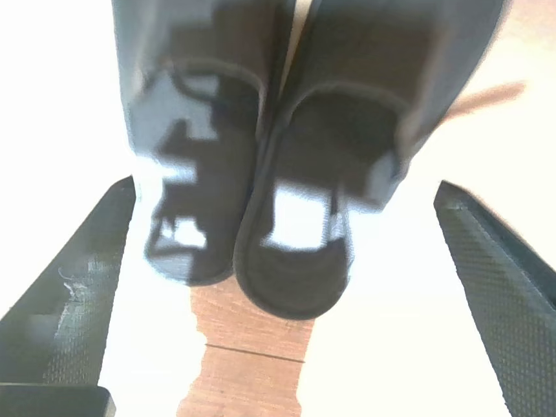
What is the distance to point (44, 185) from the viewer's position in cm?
25.0

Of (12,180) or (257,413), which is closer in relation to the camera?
(12,180)

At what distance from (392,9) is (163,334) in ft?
0.821

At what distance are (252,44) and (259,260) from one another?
0.407ft

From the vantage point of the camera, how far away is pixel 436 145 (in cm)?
27.4

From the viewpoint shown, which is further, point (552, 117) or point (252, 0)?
point (552, 117)

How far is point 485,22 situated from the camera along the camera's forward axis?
25.6cm

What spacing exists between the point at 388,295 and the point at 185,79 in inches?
7.68

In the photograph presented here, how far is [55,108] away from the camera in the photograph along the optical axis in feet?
0.791

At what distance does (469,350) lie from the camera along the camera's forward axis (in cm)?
31.1

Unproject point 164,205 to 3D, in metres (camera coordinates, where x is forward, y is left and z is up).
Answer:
(0.250, 0.069, 0.002)

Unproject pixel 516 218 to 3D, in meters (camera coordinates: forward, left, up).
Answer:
(0.293, -0.164, -0.007)

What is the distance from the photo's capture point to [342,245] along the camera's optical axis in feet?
0.832

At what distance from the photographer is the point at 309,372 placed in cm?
30.1

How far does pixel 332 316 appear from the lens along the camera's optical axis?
0.292 meters

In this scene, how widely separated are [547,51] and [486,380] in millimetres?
234

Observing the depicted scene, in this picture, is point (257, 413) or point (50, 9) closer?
point (50, 9)

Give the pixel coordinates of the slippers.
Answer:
(288, 183)
